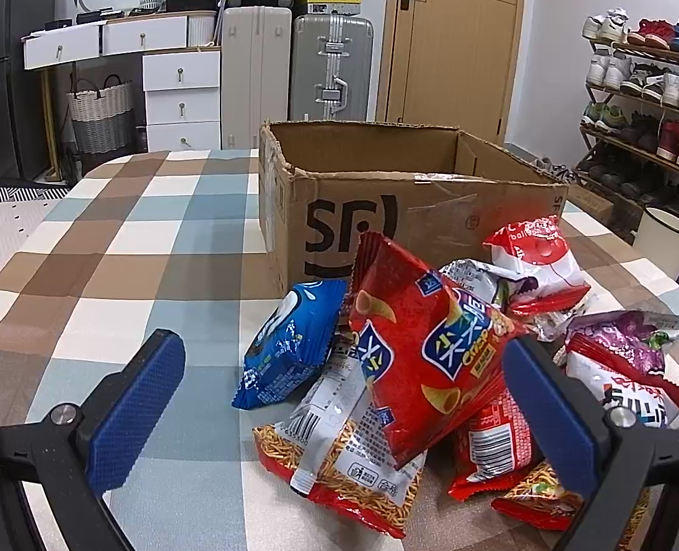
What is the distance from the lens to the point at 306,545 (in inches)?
6.78

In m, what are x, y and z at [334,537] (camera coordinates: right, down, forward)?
(-0.003, 0.149, 0.177)

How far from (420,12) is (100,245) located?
106.31 inches

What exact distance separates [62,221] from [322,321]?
44.0 cm

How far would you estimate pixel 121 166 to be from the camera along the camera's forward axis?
0.61m

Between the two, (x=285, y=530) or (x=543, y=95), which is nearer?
(x=285, y=530)

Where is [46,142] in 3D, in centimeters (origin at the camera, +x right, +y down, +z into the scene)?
(-196.1, -79.8, 185.8)

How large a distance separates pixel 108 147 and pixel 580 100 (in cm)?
308.5

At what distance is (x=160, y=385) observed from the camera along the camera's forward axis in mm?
92

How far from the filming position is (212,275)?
0.37 metres

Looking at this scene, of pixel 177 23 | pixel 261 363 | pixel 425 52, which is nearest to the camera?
pixel 261 363

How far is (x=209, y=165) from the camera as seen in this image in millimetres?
628

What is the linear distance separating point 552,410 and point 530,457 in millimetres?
135

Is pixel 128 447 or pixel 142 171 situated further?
pixel 142 171

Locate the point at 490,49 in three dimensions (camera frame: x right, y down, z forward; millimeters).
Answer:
(1192, -1729, 2418)

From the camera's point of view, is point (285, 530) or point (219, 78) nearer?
point (285, 530)

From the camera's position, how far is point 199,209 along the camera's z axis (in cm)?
49.0

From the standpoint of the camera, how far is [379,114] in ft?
8.58

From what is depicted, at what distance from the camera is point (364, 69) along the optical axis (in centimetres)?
185.3

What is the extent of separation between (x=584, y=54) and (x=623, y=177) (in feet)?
3.30

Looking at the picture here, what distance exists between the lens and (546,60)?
7.416ft

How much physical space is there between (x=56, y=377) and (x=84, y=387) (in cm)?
3.1

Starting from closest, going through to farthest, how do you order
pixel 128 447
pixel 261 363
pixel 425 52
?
pixel 128 447
pixel 261 363
pixel 425 52
